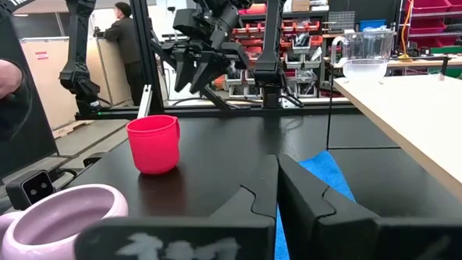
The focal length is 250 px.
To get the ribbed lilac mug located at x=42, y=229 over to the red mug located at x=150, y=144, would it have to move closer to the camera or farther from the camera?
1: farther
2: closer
1
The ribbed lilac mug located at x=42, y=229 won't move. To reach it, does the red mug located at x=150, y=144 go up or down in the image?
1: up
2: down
2
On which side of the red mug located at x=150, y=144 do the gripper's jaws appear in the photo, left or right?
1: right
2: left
1
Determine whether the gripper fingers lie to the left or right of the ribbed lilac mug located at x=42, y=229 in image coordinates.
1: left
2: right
2
